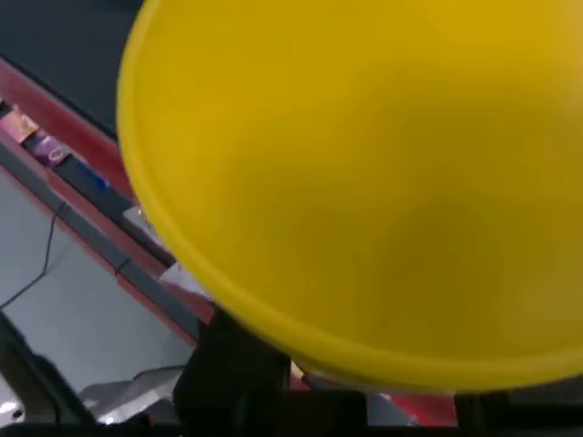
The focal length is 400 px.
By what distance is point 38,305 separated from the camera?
1298 millimetres

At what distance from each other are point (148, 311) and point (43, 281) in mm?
377

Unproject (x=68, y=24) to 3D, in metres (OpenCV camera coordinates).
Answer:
(-0.258, -0.227, 0.490)

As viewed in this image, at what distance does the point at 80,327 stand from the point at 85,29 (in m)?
1.020

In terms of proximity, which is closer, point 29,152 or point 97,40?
point 97,40

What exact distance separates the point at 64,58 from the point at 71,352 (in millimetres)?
1042

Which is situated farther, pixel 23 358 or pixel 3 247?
pixel 3 247

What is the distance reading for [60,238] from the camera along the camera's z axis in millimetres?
1376

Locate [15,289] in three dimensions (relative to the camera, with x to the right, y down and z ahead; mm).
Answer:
(-849, 220, 1314)

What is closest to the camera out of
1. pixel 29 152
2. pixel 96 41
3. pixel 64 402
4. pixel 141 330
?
pixel 64 402

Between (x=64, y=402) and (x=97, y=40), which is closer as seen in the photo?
(x=64, y=402)

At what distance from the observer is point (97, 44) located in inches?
18.20

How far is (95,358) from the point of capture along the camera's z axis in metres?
1.208

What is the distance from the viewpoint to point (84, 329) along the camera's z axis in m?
1.246

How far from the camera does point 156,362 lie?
1.184 m

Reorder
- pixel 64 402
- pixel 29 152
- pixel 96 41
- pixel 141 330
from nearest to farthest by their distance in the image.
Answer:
pixel 64 402
pixel 96 41
pixel 29 152
pixel 141 330

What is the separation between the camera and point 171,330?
1176 millimetres

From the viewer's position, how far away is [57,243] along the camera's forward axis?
4.497 feet

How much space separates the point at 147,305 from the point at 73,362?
0.262 meters

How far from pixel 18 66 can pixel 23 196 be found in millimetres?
1174

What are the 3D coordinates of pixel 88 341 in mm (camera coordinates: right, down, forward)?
(-594, 365, 1231)

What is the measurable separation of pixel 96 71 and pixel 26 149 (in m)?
0.661

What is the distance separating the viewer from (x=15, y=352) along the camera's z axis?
0.388 m
